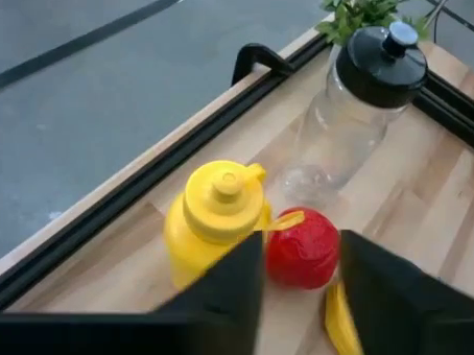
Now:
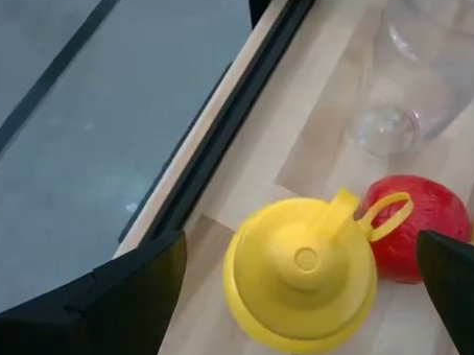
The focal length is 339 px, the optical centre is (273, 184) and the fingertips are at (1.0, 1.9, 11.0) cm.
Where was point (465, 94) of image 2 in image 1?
[353, 161]
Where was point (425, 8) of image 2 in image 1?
[333, 99]
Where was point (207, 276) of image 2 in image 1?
[137, 249]
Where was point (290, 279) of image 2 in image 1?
[219, 186]
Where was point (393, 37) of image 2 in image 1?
[316, 113]
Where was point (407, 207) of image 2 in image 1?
[301, 216]
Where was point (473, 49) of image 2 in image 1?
[357, 130]
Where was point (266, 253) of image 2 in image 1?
[206, 182]
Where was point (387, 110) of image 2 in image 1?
[311, 170]
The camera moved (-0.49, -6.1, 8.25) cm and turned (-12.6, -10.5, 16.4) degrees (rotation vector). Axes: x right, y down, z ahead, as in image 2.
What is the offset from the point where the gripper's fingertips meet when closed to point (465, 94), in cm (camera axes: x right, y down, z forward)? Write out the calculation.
Match in image 1: (353, 161)
Lens distortion: small
Corrected for the turn = (353, 161) rotated by (12.6, 10.5, -16.4) degrees = (405, 46)
Shift in x = 405 - 465 = -60 px
Pixels from centre = 405 - 273 = 132 px
Depth = (focal length * move right - pixels from centre * move ahead) / shift = (339 * (-0.49) - 132 * 8.25) / (-60) = (-166.11 - 1089) / (-60) = -1255.11 / (-60) = 20.9 cm
Right of the camera = (x - centre x) * depth / focal length = (465 - 273) * 20.9 / 339 = 11.8 cm
Down from the camera = (y - centre y) * depth / focal length = (94 - 184) * 20.9 / 339 = -5.5 cm
From the fingertips = (right, down, depth) - fingertips = (11.8, -5.5, 20.9) - (1.0, 1.9, 11.0) = (10.8, -7.4, 9.9) cm
Would the fingertips close on that exact spot? no
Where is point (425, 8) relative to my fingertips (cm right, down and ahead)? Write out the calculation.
Match in image 1: (333, 99)
Lens distortion: small
Corrected for the turn = (333, 99) rotated by (12.6, 10.5, -16.4) degrees = (366, -17)
Shift in x = 366 - 425 = -59 px
Pixels from centre = 366 - 273 = 93 px
Depth = (focal length * move right - pixels from centre * move ahead) / shift = (339 * (-0.49) - 93 * 8.25) / (-59) = (-166.11 - 767.25) / (-59) = -933.36 / (-59) = 15.8 cm
Right of the camera ≈ 7.2 cm
Down from the camera ≈ -8.3 cm
From the fingertips = (right, down, depth) - fingertips = (7.2, -8.3, 15.8) - (1.0, 1.9, 11.0) = (6.2, -10.2, 4.8) cm
Would the fingertips close on that exact spot? no
